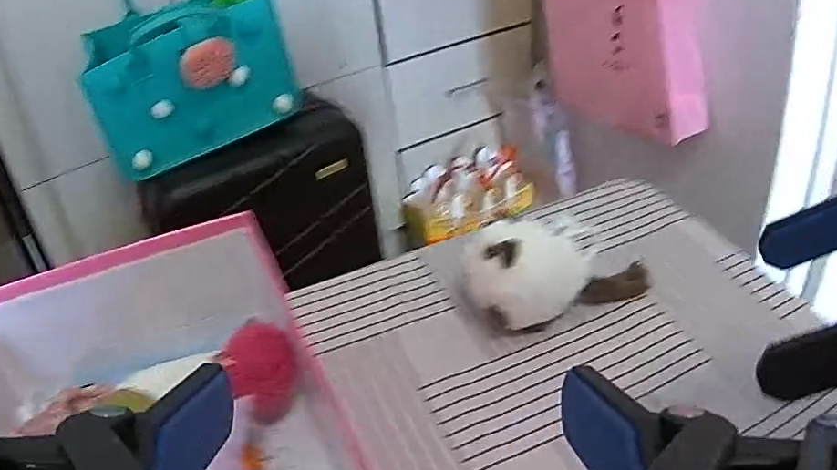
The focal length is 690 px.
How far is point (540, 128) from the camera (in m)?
1.354
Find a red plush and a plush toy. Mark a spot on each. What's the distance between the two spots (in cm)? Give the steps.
Red plush: pixel (262, 370), depth ≈ 37.2 cm
Plush toy: pixel (531, 270), depth ≈ 42.8 cm
Offset in the image plane ≈ 16.9 cm
Depth offset = 42.8 − 37.2 = 5.6 cm
Straight-line distance = √(offset in the image plane² + depth offset²) = √(16.9² + 5.6²) = 17.8 cm
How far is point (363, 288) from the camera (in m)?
0.521
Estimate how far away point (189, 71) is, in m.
0.894
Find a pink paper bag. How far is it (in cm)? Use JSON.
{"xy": [622, 15], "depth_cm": 99.6}
